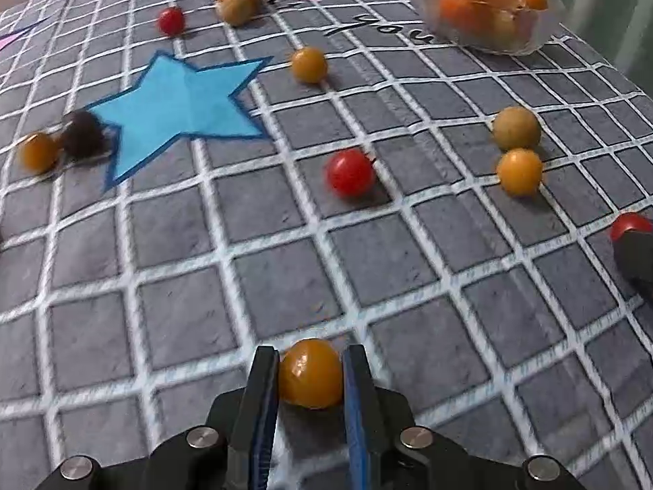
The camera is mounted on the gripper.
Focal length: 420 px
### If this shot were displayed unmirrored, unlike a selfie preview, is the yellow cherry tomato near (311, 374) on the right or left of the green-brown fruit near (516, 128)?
Left.

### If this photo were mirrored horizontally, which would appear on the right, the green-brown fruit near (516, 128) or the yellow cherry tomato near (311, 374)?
The yellow cherry tomato.

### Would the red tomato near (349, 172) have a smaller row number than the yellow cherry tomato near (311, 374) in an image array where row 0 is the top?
Yes.

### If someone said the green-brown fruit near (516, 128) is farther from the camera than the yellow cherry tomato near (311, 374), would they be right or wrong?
Right.

